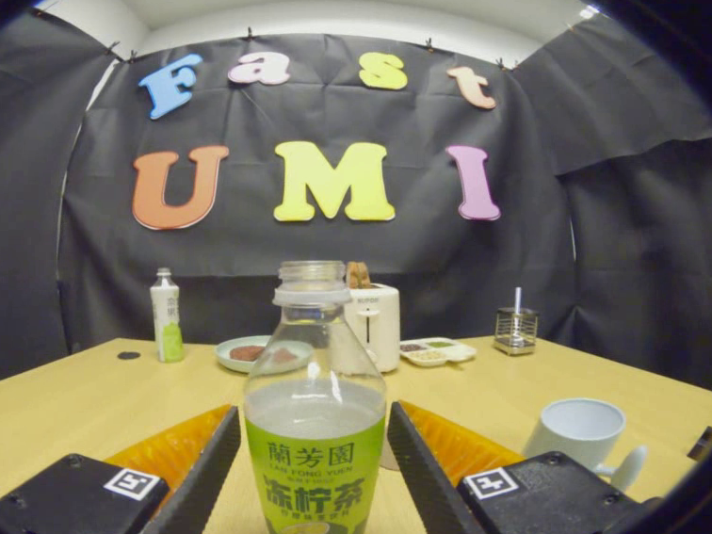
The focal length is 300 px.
Input: which is nearer, the point at x=330, y=404 or the toaster at pixel x=376, y=320
Output: the point at x=330, y=404
Input: what is distance between the toaster at pixel x=376, y=320 and the point at x=250, y=198
[centimeters] A rough figure will do. Say it as you would aloud.
Output: fifty-five centimetres
Input: The point at x=521, y=344 is how far from the camera? [centimeters] A rough figure will do. Say it as you would aloud.
Output: fifty-seven centimetres
Input: distance camera the point at x=205, y=82
[centimeters] A rough figure will do. Say it as you would aloud.
Output: eighty centimetres
